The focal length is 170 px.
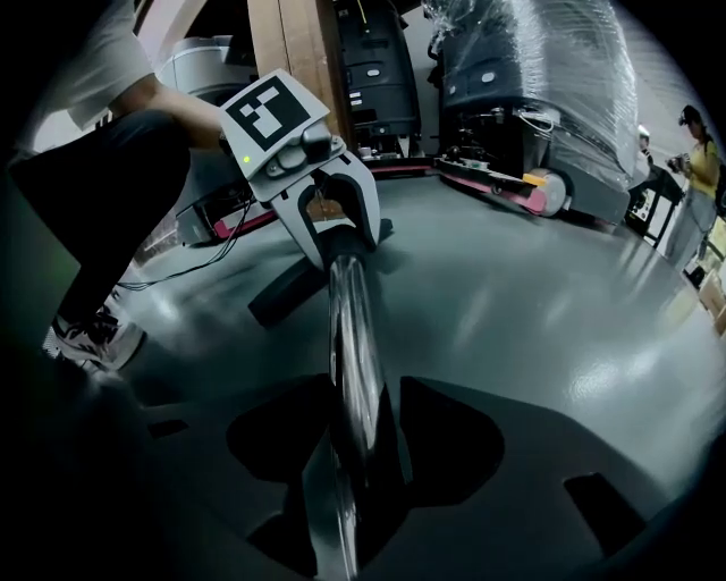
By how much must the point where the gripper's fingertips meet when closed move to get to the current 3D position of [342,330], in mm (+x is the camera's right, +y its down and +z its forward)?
(-7, -29, 1)

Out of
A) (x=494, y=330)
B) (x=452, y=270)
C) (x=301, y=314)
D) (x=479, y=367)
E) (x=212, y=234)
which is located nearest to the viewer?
(x=479, y=367)

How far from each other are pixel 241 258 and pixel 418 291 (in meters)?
0.387

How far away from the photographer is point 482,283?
0.648 feet

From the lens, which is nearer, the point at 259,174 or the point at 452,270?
the point at 259,174

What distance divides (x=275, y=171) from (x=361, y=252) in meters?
0.114

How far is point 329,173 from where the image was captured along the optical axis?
0.503 feet

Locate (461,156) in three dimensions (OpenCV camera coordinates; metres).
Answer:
(0.383, -0.540, 0.519)

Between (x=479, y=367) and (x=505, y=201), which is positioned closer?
(x=479, y=367)

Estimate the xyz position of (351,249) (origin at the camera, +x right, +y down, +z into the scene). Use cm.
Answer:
(-1.3, -4.3, 16.5)

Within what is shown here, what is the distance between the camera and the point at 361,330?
10.7 centimetres

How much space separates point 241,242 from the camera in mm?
422

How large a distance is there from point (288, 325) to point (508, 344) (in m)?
0.235

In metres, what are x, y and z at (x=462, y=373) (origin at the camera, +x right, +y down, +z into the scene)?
(0.083, 0.069, 0.126)

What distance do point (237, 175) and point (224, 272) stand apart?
0.294 metres

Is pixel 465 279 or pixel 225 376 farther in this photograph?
pixel 465 279

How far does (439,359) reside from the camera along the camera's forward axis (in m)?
0.139

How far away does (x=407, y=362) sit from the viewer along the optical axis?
0.141m

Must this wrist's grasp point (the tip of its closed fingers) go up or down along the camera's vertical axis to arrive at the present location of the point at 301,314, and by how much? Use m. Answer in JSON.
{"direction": "up", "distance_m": 0.026}

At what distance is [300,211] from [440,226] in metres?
0.283

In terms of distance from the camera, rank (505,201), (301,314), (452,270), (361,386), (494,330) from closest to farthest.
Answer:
1. (361,386)
2. (494,330)
3. (301,314)
4. (452,270)
5. (505,201)

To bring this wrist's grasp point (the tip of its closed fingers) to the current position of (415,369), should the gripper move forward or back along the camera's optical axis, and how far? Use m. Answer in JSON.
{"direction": "forward", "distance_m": 0.029}

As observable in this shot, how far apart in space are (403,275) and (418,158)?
80.5cm

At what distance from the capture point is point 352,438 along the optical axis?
0.226 feet

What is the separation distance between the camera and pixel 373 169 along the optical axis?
0.708 m

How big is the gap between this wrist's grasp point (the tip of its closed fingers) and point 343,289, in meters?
0.058

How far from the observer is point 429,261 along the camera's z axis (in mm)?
242
